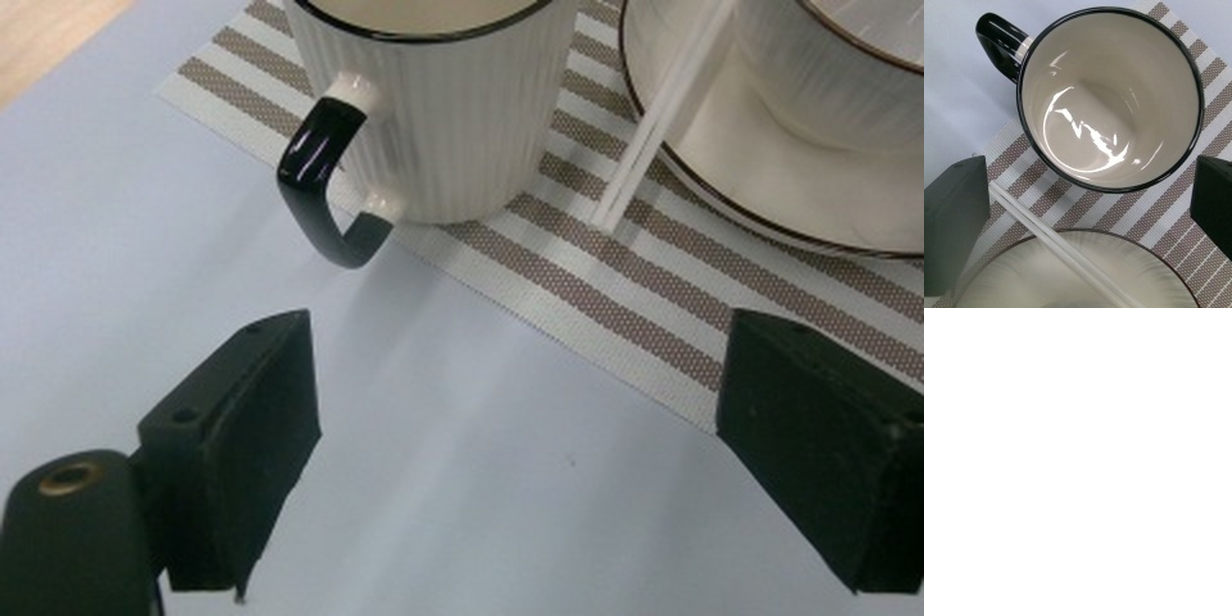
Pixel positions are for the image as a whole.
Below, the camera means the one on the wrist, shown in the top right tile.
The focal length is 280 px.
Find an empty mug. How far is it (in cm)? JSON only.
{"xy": [1109, 96], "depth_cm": 22.8}
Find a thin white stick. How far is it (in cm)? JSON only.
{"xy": [1051, 248], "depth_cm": 18.1}
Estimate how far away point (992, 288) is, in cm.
19.7
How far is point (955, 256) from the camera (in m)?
0.073
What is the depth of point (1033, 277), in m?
0.205
